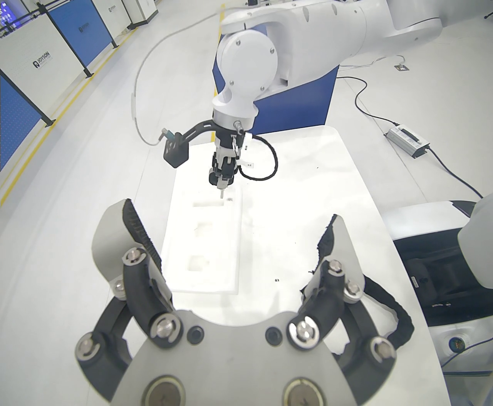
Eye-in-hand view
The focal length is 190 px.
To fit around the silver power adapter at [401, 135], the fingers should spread 15.3 cm.
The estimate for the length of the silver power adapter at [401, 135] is 28.3 cm.
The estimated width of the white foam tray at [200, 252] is 21.3 cm.
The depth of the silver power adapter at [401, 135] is 126.3 cm.
